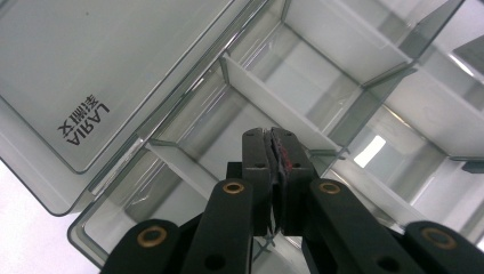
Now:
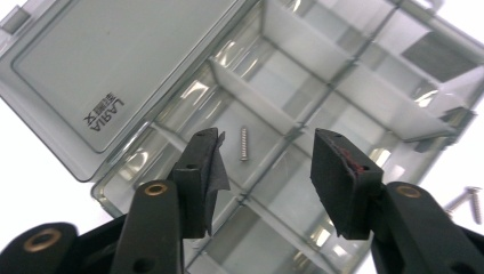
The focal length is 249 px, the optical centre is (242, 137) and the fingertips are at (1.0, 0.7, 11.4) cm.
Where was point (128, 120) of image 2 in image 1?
[116, 131]
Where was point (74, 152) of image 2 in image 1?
[48, 171]
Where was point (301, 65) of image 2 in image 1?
[330, 61]
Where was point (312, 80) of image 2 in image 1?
[343, 80]
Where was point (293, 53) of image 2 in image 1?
[321, 44]
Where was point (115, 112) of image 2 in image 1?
[99, 121]
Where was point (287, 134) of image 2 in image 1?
[311, 147]
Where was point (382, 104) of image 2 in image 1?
[435, 114]
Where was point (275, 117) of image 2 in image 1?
[298, 125]
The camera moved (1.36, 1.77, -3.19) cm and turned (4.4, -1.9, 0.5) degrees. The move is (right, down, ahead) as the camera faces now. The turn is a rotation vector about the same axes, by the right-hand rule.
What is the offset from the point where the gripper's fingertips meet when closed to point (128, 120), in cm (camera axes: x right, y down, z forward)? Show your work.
Same point in image 1: (116, 131)
Lens distortion: small
Corrected for the turn = (116, 131) rotated by (-4.4, 1.9, -0.5) degrees = (126, 151)
Shift in y = 151 − 120 = 31 px
Pixels from centre = 151 − 137 = 14 px
Depth = (focal length × move down − pixels from centre × move ahead) / shift = (249 × 1.77 − 14 × (-3.19)) / 31 = (440.73 − (-44.66)) / 31 = 485.39 / 31 = 15.7 cm
Right of the camera = (x − centre x) × depth / focal length = (128 − 242) × 15.7 / 249 = -7.2 cm
Down from the camera = (y − centre y) × depth / focal length = (120 − 137) × 15.7 / 249 = -1.1 cm
From the fingertips = (right, down, depth) − fingertips = (-7.2, -1.1, 15.7) − (1.0, 0.7, 11.4) = (-8.2, -1.8, 4.3) cm
Between the fingers? no
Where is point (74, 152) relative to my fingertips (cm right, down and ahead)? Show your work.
Same point in image 1: (48, 171)
Lens distortion: small
Corrected for the turn = (48, 171) rotated by (-4.4, 1.9, -0.5) degrees = (59, 191)
Shift in y = 191 − 152 = 39 px
Pixels from centre = 191 − 137 = 54 px
Depth = (focal length × move down − pixels from centre × move ahead) / shift = (249 × 1.77 − 54 × (-3.19)) / 39 = (440.73 − (-172.26)) / 39 = 612.99 / 39 = 15.7 cm
Right of the camera = (x − centre x) × depth / focal length = (74 − 242) × 15.7 / 249 = -10.6 cm
Down from the camera = (y − centre y) × depth / focal length = (152 − 137) × 15.7 / 249 = 0.9 cm
From the fingertips = (right, down, depth) − fingertips = (-10.6, 0.9, 15.7) − (1.0, 0.7, 11.4) = (-11.6, 0.2, 4.3) cm
Between the fingers? no
